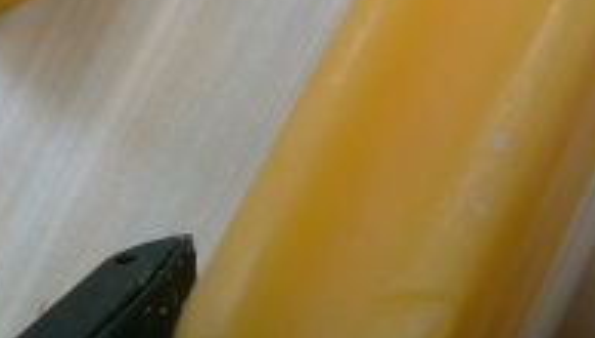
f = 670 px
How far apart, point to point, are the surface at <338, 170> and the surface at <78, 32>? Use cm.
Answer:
12.8 centimeters
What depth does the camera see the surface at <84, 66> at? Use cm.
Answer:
18.5 centimeters
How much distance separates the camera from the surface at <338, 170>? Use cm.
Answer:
8.3 centimeters
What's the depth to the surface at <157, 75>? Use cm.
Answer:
17.6 centimeters
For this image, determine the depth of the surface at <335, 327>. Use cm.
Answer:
7.7 centimeters
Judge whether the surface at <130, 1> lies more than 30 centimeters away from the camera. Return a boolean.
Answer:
False
